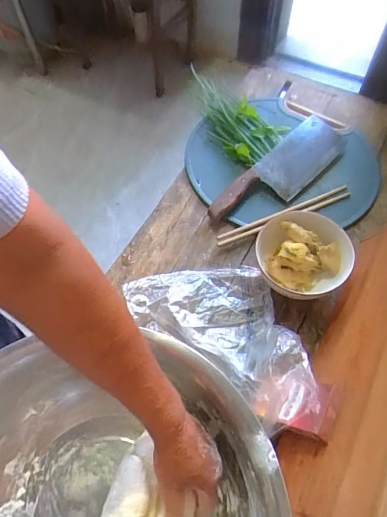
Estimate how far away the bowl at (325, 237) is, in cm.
58.0
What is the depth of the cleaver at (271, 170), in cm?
69.3
